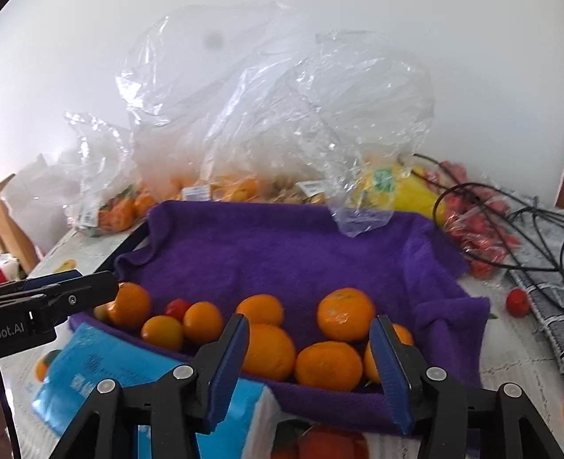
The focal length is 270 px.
[request] How far does the camera sit from the point at column 235, row 164?
a) 18.2 cm
b) 31.6 cm
c) 10.5 cm
[reply] b
[request] Tell me how far into the scene the purple towel at column 269, row 251 sits, measured from the camera.
a) 29.2 cm
b) 11.7 cm
c) 18.5 cm
[reply] a
[request] Which of the two, the point at column 534, row 335 or the point at column 529, row 269, is further from the camera?
a) the point at column 529, row 269
b) the point at column 534, row 335
[reply] a
[request] Give me the direct distance from the purple towel at column 269, row 251 to the point at column 170, row 202.
a) 55.1 cm
b) 36.7 cm
c) 24.4 cm
d) 16.3 cm
[reply] d
[request] So how far away from us is the point at column 170, row 202 in this picture?
a) 75.2 cm
b) 16.1 cm
c) 34.8 cm
d) 162.4 cm
[reply] c
